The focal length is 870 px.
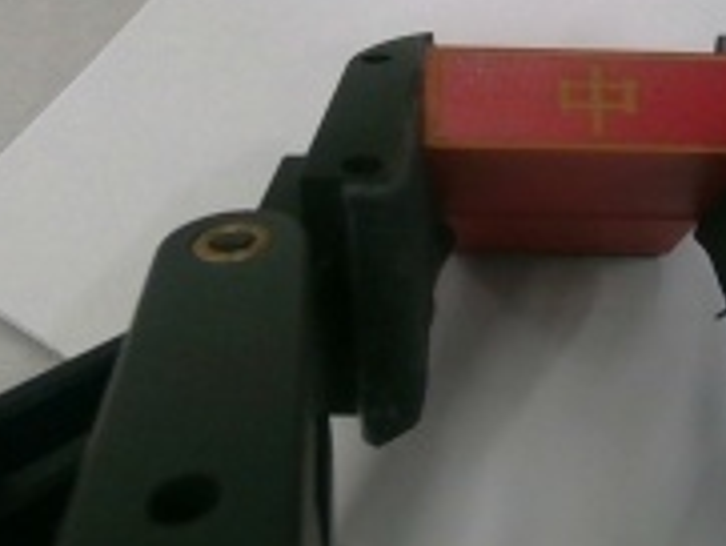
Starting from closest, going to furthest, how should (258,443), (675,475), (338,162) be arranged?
1. (258,443)
2. (338,162)
3. (675,475)

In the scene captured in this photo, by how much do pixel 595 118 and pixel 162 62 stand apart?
69 millimetres

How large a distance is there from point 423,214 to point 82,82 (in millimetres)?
63

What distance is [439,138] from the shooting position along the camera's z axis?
9.3 cm

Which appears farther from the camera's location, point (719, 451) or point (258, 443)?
point (719, 451)

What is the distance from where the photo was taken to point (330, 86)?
128 millimetres

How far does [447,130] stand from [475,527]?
0.172ft

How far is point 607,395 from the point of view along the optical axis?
0.379 feet

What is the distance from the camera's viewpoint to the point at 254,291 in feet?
0.241

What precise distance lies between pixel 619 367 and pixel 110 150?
0.253 ft

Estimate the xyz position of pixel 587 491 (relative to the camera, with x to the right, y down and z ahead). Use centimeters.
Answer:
(3.0, 2.9, 11.3)

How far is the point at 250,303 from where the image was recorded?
7.2cm

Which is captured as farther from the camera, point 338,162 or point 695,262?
point 695,262

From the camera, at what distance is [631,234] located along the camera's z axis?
0.372 ft

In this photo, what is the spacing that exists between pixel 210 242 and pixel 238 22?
61 mm

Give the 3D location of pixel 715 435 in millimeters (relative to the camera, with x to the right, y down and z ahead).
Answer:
(47, 22, 113)

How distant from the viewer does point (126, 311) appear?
0.123 m

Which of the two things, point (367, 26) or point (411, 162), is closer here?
point (411, 162)

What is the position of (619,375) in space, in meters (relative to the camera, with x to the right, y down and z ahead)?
(0.035, 0.014, 0.116)

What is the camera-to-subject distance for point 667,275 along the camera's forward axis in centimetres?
11.8

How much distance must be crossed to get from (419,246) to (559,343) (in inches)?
1.47

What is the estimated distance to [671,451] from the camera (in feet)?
0.371

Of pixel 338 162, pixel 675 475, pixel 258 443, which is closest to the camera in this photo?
pixel 258 443
